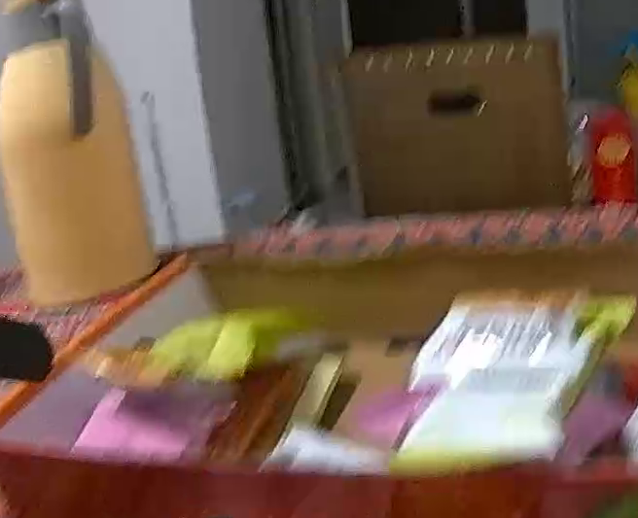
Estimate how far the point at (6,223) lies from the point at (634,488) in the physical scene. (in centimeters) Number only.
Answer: 350.2
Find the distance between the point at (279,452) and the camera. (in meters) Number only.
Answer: 0.310
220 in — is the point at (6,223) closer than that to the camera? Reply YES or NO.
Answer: YES
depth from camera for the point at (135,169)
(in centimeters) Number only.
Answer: 70.1
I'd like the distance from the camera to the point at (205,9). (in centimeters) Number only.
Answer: 286.5
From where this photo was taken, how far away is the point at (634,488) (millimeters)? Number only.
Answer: 193
